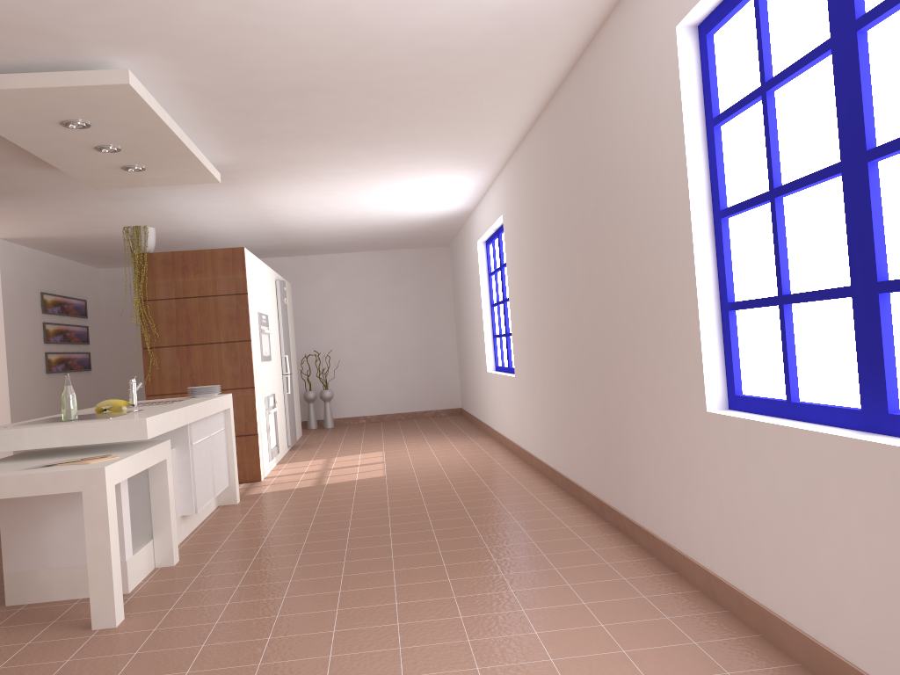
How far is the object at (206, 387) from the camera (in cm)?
556.5
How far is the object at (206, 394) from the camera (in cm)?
556.5
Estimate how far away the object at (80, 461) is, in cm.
338.3
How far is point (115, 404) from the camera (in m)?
4.388
